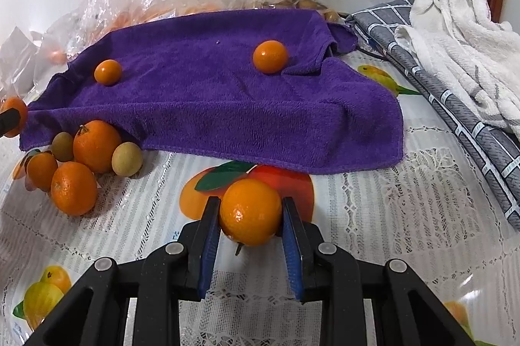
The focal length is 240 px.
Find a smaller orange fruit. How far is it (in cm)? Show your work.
Position in the image: (270, 58)
Endpoints: (258, 45), (282, 69)
Size in pixels = √((282 − 258)² + (69 − 45)²) = 34 px
Actual size ≈ 3.2 cm
Distance from the camera = focal length × actual size / size in pixels = 240 × 3.2 / 34 = 22.6 cm
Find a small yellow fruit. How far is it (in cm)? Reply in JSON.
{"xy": [126, 160], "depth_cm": 14.7}
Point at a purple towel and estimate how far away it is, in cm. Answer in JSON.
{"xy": [191, 90], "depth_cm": 21.5}
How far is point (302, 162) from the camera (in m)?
0.14
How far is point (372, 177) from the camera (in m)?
0.14
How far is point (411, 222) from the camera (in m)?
0.11
